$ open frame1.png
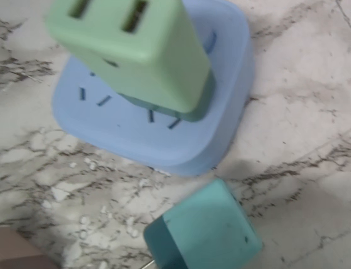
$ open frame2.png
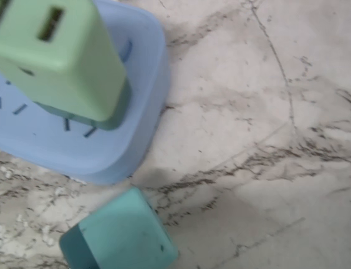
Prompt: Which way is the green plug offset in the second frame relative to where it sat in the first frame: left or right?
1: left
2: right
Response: 1

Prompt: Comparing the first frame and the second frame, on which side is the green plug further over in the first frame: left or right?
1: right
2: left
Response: 1

